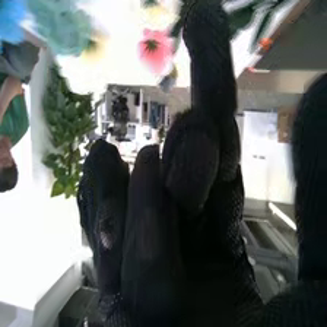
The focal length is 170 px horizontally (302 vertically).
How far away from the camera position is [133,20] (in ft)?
0.566

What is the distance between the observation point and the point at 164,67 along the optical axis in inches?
7.71
